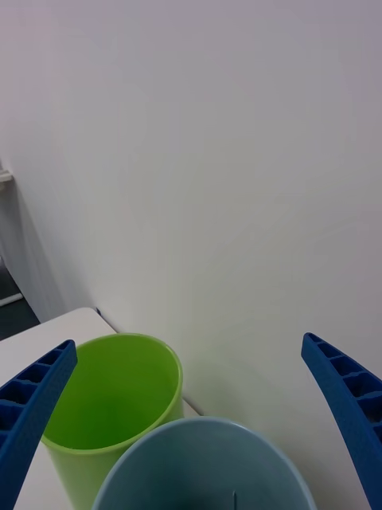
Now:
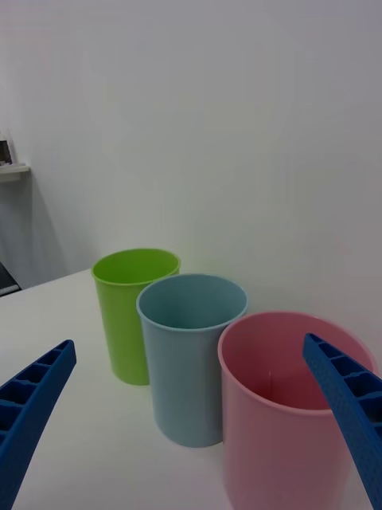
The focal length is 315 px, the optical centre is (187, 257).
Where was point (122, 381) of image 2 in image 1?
out of view
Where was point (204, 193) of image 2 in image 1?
[222, 252]
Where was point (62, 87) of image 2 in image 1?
[29, 80]
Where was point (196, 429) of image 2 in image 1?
out of view
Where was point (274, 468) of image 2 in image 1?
out of view
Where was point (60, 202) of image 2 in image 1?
[45, 221]
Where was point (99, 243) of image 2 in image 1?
[89, 278]
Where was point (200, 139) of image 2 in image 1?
[214, 168]
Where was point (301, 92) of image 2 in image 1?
out of view
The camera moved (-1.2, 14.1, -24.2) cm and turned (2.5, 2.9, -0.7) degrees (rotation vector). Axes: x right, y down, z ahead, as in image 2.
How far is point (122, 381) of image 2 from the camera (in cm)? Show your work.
In image 1: out of view, so can't triangulate
Depth by eye ≈ 60.7 cm
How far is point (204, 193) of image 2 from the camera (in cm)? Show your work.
In image 1: (222, 252)
Lens distortion: small
Without the rotation = (222, 252) rotated by (-2.5, -2.9, 0.7) degrees = (206, 266)
Shift in y = 266 − 193 = 73 px
Pixels from centre = 266 − 257 = 9 px
Depth = (focal length × move down − pixels from centre × move ahead) / shift = (315 × 14.1 − 9 × (-24.2)) / 73 = (4441.5 − (-217.8)) / 73 = 4659.3 / 73 = 63.8 cm
